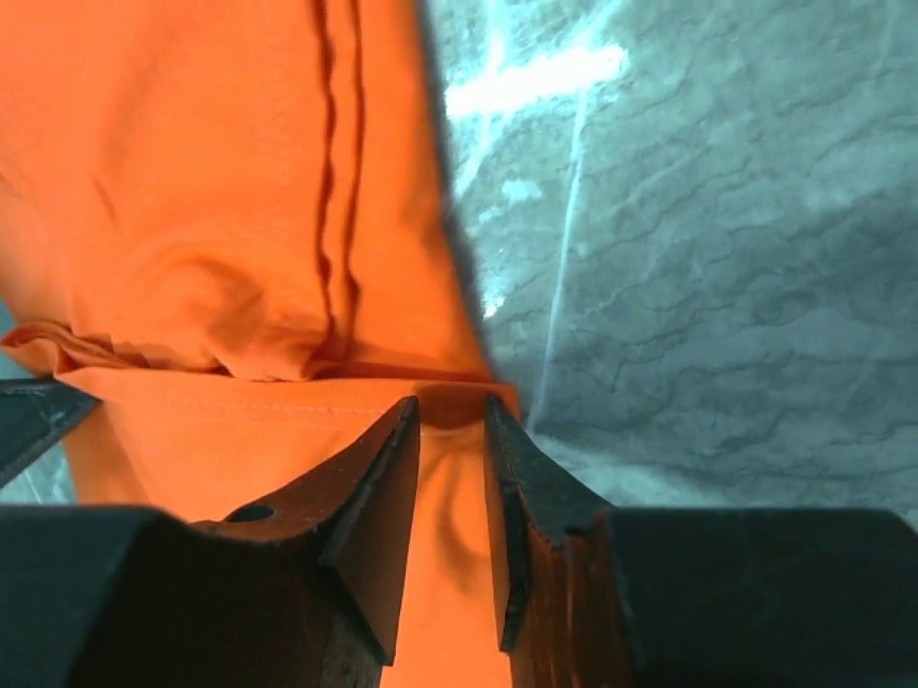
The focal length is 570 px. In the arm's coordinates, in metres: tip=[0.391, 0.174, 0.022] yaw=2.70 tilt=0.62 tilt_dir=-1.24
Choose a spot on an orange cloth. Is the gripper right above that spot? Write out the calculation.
Orange cloth: at (224, 257)
Spot straight below the gripper: (450, 410)
Error right in the image ≈ -0.070 m
Error up in the image ≈ 0.033 m
Image right, in the arm's axes = (cos(yaw), sin(yaw)) = (cos(2.70), sin(2.70)) = (-0.904, 0.427)
Image up, in the arm's axes = (-sin(yaw), cos(yaw)) = (-0.427, -0.904)
Move = error right · image right + error up · image up = -0.070 · (-0.904, 0.427) + 0.033 · (-0.427, -0.904) = (0.049, -0.060) m
Goal = tip + move = (0.391, 0.174) + (0.049, -0.060) = (0.440, 0.114) m
Distance to move = √(0.049² + (-0.060)²) = 0.077 m
Lined up (within 0.02 m)? 0.077 ≥ 0.02, so no
